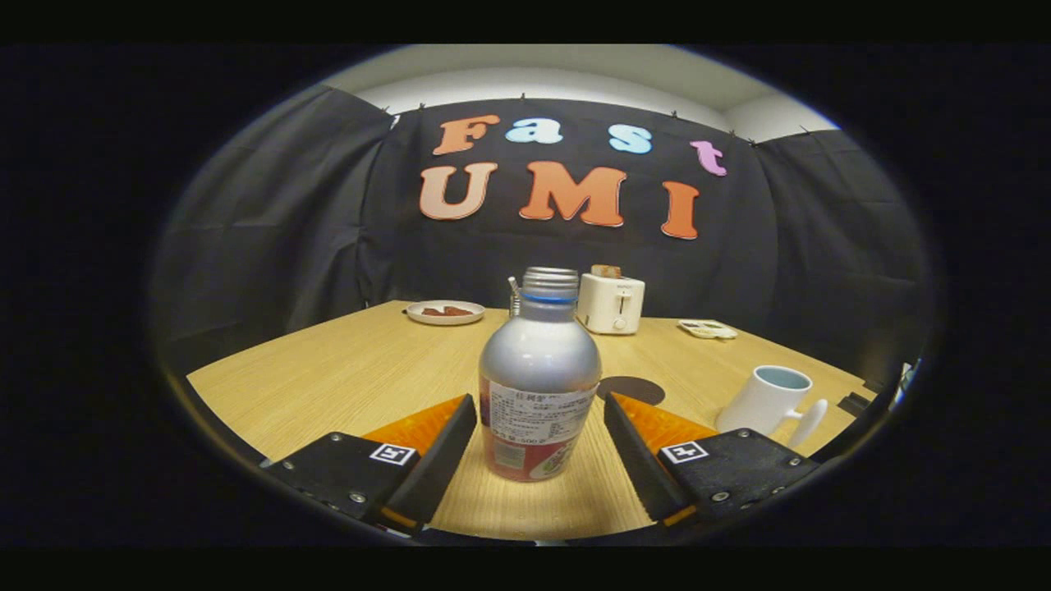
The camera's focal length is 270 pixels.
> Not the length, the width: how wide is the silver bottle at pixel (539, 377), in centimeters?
about 6.6 centimeters
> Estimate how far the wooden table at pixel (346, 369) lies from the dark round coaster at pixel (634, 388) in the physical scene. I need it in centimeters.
about 40.7 centimeters
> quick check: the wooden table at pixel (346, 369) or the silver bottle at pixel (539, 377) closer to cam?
the silver bottle
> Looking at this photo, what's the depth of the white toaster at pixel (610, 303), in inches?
about 23.1 inches
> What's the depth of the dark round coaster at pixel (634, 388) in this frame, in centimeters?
about 33.7 centimeters
